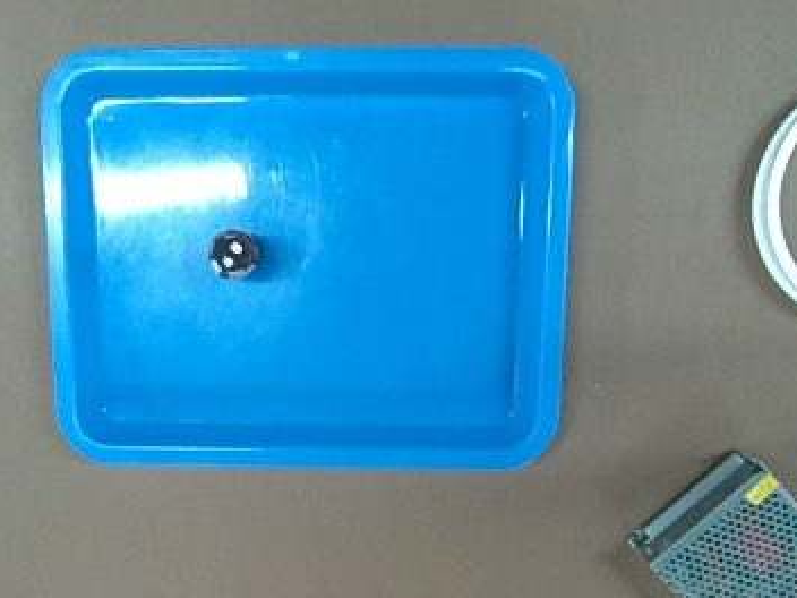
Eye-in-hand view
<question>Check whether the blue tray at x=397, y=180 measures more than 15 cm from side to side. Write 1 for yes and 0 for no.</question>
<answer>1</answer>
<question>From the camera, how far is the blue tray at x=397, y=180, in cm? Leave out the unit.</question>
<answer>57.7</answer>
